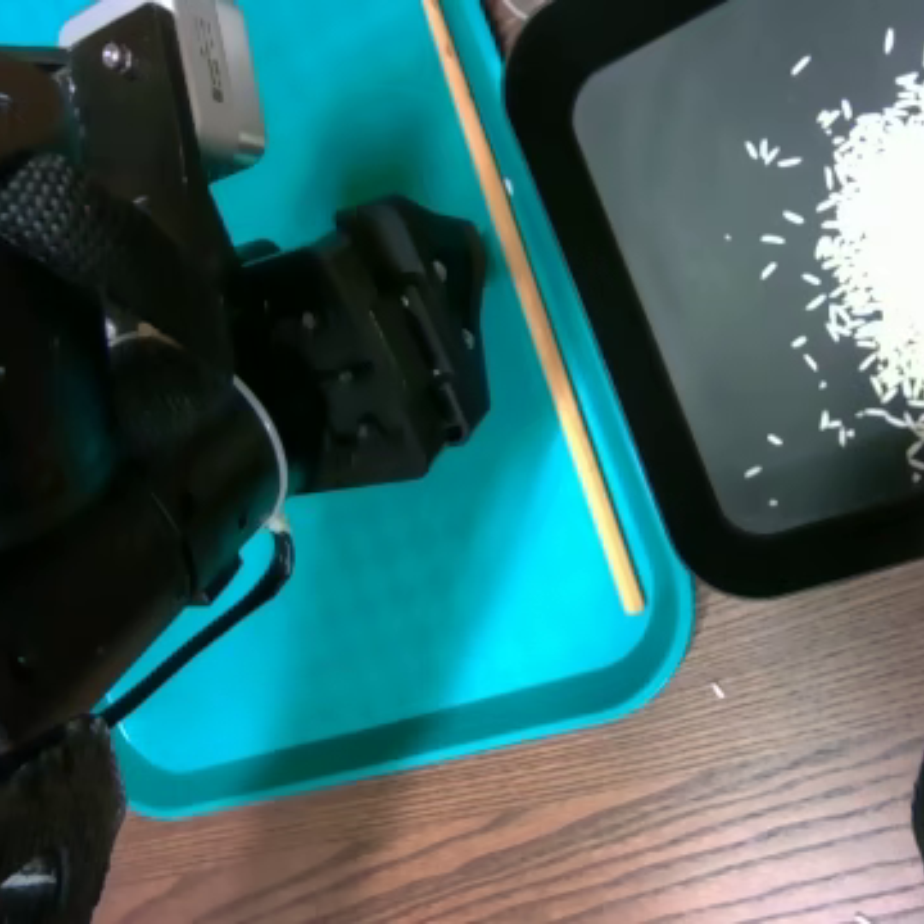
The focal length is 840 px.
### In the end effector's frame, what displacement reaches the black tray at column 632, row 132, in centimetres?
Looks like 3.8 cm right, 5.5 cm up and 22.2 cm forward.

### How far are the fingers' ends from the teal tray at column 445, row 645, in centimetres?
Roughly 23.8 cm.

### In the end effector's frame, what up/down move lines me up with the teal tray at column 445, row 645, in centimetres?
The gripper's vertical error to the teal tray at column 445, row 645, expressed in its own frame, is 13.2 cm down.

